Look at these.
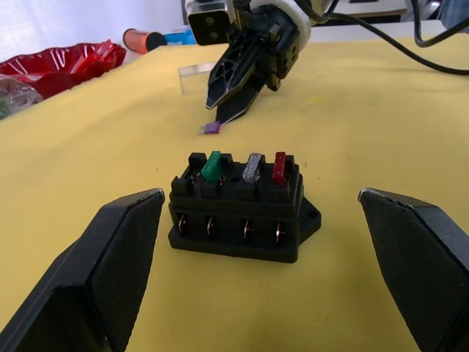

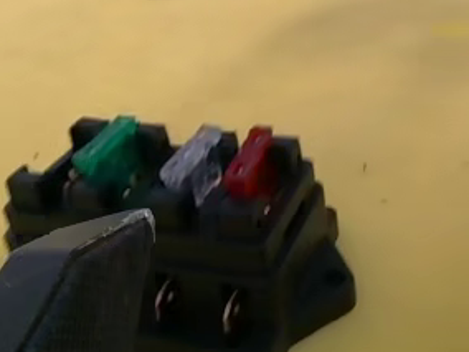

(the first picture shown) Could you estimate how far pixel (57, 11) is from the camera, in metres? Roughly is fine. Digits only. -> 0.76
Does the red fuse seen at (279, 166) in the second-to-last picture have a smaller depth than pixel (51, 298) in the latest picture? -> nope
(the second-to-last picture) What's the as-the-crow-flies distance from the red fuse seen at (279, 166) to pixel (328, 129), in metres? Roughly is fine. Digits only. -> 0.11
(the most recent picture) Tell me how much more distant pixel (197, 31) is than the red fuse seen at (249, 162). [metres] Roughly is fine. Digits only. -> 0.17
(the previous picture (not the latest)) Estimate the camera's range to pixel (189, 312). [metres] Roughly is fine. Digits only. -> 0.11
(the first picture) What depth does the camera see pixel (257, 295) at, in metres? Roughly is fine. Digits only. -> 0.12
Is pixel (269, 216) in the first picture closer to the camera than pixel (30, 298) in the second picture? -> nope
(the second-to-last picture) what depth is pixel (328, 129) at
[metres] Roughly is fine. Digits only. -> 0.22
